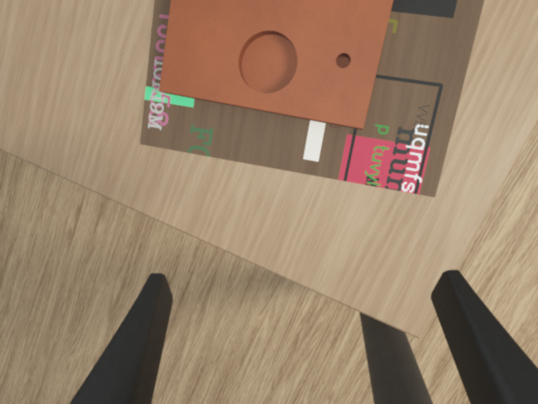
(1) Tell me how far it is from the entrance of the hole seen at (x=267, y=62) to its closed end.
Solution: 1.0 cm
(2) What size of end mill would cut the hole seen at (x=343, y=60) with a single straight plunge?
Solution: 1.1 cm
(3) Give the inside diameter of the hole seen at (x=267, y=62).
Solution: 4.7 cm
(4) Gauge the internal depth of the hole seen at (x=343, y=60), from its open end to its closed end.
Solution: 1.1 cm
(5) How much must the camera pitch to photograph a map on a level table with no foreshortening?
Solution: 13°
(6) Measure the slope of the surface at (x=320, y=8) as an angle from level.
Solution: 0°
